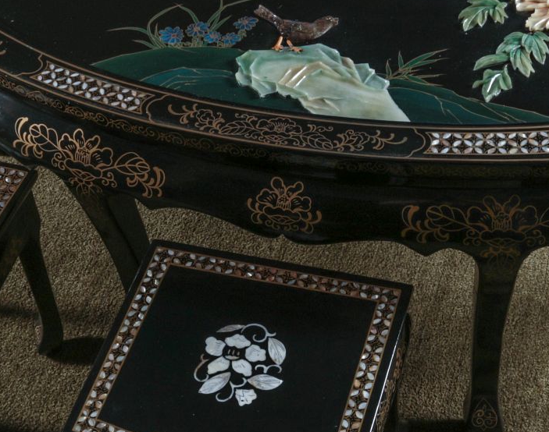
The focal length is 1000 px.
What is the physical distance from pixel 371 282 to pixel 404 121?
24cm

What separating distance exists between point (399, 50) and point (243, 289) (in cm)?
40

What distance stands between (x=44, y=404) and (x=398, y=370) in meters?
0.71

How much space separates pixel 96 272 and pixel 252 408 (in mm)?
801

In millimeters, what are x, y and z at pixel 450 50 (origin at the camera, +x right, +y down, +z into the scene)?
(243, -229, 1354)

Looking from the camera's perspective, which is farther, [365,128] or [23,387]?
[23,387]

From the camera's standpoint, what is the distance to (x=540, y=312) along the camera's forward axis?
6.02 ft

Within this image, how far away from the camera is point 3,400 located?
1.82m

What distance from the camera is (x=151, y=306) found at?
139 centimetres

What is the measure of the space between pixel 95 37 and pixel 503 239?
2.11 feet

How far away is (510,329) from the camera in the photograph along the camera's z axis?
5.95 feet

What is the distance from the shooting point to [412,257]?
6.34 feet

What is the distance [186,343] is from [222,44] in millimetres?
417

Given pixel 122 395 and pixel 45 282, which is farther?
pixel 45 282

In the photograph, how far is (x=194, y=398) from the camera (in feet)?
4.24

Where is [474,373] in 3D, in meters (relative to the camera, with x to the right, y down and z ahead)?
(0.32, 0.25, 1.56)

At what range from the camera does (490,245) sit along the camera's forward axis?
4.18 ft

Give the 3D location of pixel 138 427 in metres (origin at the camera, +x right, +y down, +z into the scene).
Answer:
(-0.17, 0.27, 1.28)

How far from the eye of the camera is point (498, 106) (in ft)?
4.18

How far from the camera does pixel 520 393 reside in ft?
5.66

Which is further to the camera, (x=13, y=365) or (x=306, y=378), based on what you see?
(x=13, y=365)
